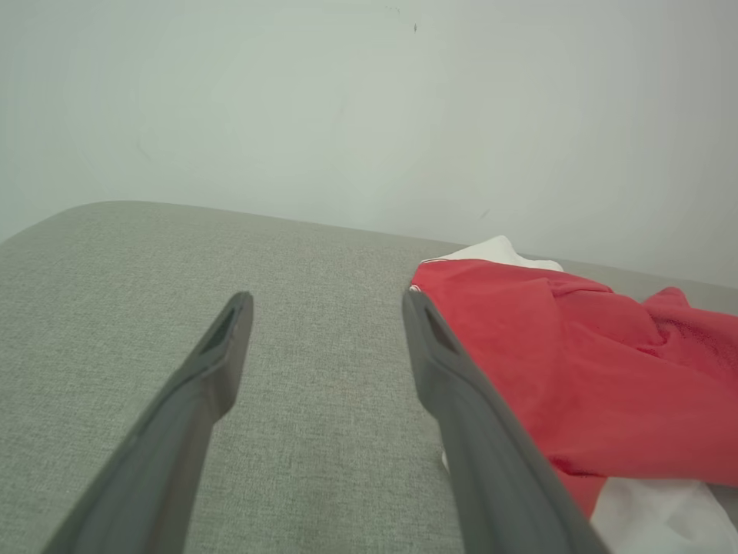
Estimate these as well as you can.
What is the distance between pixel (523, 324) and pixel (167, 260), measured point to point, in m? roughly 0.291 m
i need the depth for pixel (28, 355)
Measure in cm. The camera is 20.2 cm from pixel (28, 355).
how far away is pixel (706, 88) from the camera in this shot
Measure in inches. It's about 22.5 in away.
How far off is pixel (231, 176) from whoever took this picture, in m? 0.576 m, roughly.
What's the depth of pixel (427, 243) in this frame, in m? 0.457 m.
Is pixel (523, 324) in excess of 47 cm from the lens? No.
